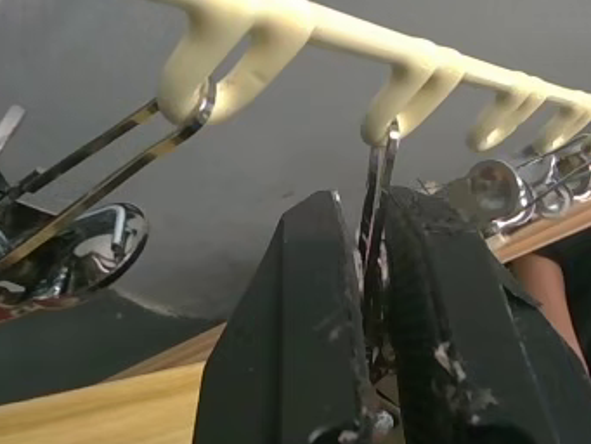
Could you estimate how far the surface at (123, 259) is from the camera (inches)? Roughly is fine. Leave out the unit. 5
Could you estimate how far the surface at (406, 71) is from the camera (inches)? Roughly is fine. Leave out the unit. 4
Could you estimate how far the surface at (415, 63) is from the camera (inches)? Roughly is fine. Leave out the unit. 4
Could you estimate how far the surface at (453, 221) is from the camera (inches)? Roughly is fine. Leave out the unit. 3
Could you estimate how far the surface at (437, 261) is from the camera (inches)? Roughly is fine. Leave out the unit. 3
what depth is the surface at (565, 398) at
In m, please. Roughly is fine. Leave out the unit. 0.06
